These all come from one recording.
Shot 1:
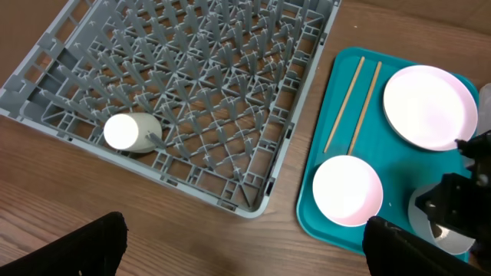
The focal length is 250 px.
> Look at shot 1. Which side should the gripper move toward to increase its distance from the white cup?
right
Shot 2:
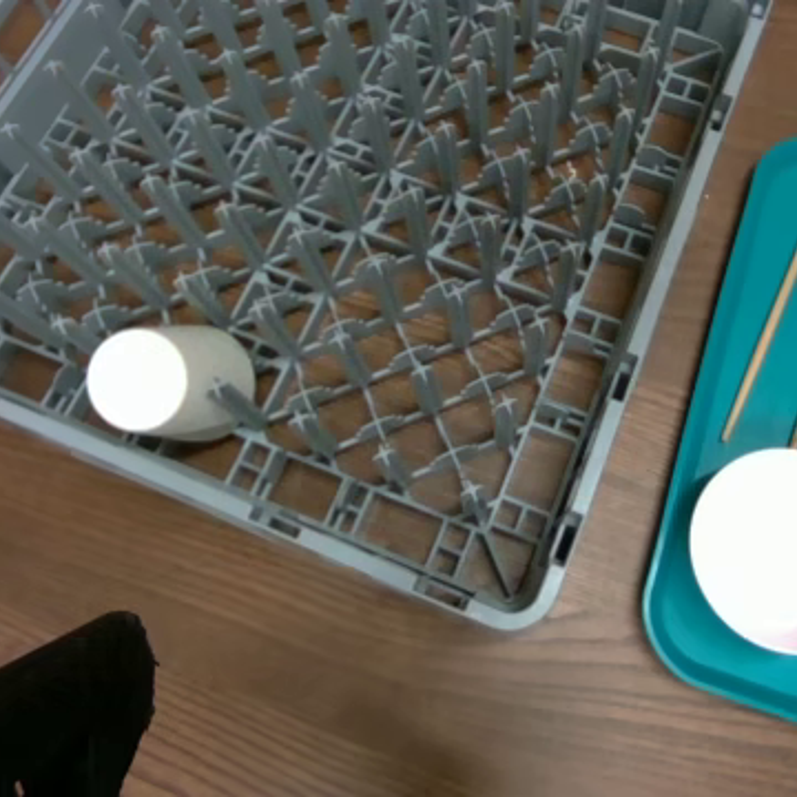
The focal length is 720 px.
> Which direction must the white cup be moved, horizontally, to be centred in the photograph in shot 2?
right
